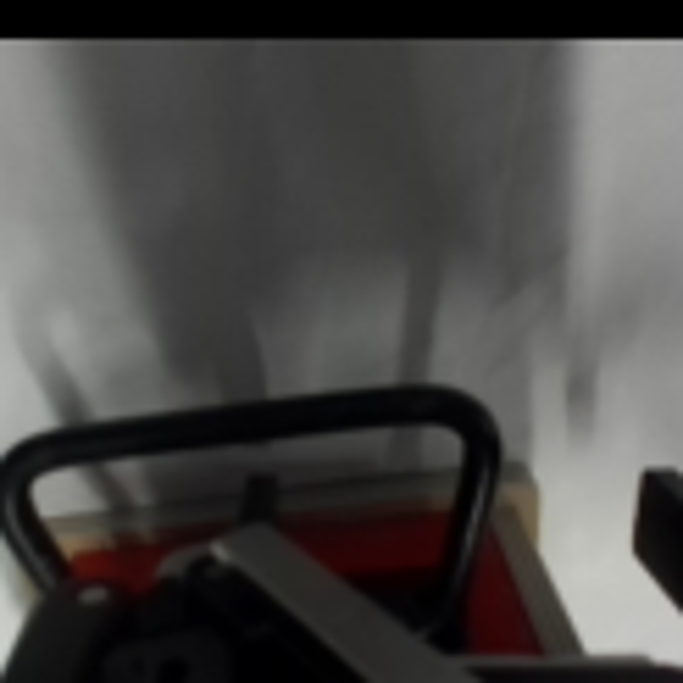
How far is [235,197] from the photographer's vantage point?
15.5 centimetres

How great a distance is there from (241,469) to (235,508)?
0.012 meters

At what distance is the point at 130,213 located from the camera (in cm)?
15.5

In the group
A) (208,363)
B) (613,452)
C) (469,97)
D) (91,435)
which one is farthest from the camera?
(613,452)

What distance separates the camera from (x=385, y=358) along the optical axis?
0.585 feet

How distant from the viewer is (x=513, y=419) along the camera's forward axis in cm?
19.1

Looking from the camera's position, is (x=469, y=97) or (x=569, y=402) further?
(x=569, y=402)

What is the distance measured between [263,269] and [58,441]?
0.208ft

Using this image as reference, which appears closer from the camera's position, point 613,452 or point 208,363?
point 208,363

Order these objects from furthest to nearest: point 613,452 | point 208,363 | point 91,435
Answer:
1. point 613,452
2. point 208,363
3. point 91,435

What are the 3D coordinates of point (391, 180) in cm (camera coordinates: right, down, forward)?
(1.1, -3.7, 15.8)

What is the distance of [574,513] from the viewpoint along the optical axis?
21.0 cm

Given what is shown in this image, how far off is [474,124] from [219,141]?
56 mm

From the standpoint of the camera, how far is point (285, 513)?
192 millimetres

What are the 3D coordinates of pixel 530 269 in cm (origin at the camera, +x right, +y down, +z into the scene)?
(4.7, -1.8, 17.1)

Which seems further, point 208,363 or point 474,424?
point 208,363

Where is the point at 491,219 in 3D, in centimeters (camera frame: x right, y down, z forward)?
(3.6, -2.9, 16.4)

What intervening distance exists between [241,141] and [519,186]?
0.212 ft

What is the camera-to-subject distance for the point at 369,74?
0.483 feet

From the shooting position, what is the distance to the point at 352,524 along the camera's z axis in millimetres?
189

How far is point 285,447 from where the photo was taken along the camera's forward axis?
0.614ft

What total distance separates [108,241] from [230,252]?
2.8cm

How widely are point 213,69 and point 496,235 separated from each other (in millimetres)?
75
